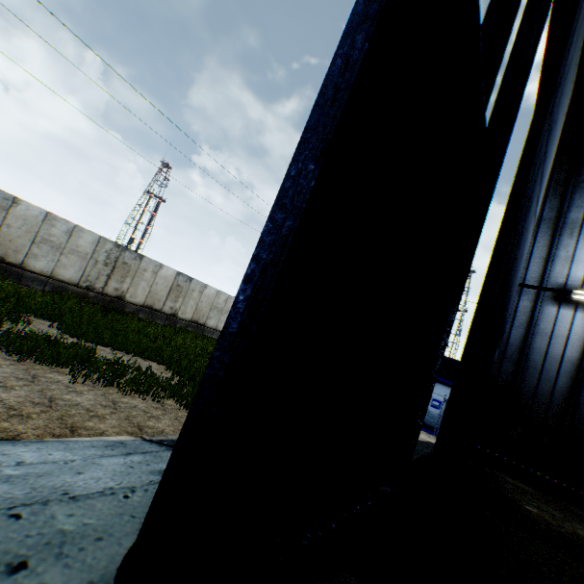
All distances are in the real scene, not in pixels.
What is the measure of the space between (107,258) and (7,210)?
4.44 metres

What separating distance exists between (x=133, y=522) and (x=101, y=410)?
12.3 feet

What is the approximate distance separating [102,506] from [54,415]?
10.3 ft

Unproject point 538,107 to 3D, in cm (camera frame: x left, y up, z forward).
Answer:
(-699, 525, 882)

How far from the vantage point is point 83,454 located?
3251 millimetres

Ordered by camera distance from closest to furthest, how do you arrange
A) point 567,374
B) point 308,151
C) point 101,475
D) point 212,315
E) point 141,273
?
point 308,151
point 101,475
point 567,374
point 141,273
point 212,315

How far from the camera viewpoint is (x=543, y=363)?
10.00 metres

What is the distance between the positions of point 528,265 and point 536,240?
88 centimetres

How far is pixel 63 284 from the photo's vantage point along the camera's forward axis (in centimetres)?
1554

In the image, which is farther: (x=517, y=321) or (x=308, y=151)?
(x=517, y=321)

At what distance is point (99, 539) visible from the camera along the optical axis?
1.85m

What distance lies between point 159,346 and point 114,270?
800cm

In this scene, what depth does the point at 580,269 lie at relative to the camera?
31.9 feet

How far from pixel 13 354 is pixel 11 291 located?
6521mm

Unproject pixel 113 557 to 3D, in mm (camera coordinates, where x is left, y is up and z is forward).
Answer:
(1043, -1544, 1767)

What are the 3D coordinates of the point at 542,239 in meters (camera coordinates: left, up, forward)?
(-8.42, 1.78, 10.39)

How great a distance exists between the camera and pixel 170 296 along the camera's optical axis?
20.2 metres

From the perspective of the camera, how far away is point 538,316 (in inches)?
402

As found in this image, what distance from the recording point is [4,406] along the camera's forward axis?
13.7ft

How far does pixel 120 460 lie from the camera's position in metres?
3.18

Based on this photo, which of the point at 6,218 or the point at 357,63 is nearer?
the point at 357,63

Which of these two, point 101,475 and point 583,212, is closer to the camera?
point 101,475

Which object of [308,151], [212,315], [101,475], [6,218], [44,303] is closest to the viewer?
[308,151]
